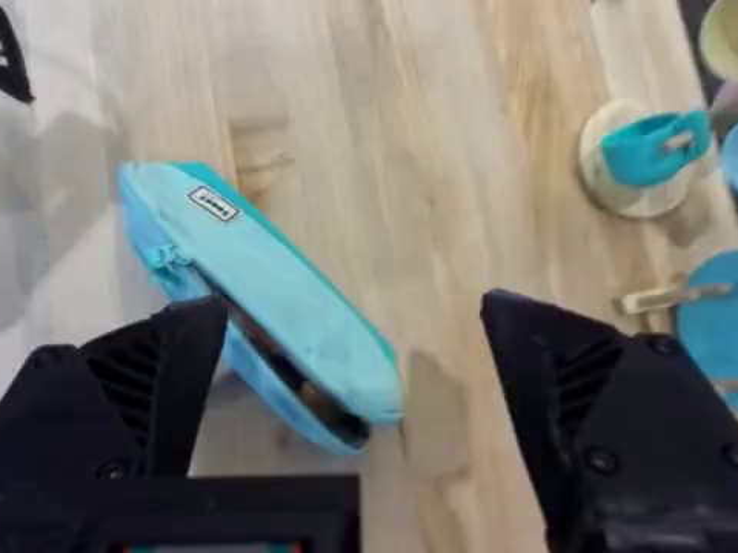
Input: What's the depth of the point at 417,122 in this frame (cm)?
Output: 45.0 centimetres.
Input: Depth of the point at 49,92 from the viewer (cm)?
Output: 40.7 centimetres.
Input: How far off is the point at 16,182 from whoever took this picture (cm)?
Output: 39.3 centimetres.
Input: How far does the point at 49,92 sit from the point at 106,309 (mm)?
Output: 169 millimetres.
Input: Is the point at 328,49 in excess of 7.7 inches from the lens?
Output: Yes.
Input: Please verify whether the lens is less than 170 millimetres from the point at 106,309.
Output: No.
